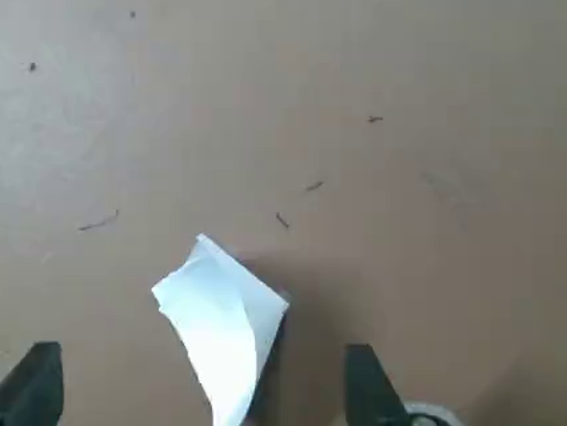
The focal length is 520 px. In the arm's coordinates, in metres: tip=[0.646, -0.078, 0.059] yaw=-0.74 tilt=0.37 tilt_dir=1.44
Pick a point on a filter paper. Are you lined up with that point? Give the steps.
Filter paper: pixel (226, 337)
Spot straight below the gripper: (228, 341)
Offset right in the image: about -0.001 m
Offset up in the image: about 0.001 m
Image right, in the arm's axes = (cos(yaw), sin(yaw)) = (cos(-0.74), sin(-0.74)) = (0.738, -0.674)
Image up, in the arm's axes = (-sin(yaw), cos(yaw)) = (0.674, 0.738)
Move = offset right * image right + offset up * image up = -0.001 * (0.738, -0.674) + 0.001 * (0.674, 0.738) = (0.000, 0.001) m
Goal = tip + move = (0.646, -0.078) + (0.000, 0.001) = (0.646, -0.077) m
Length of the move = sqrt(0.000^2 + 0.001^2) = 0.001 m
Lined up (within 0.02 m)? 0.001 < 0.02, so yes
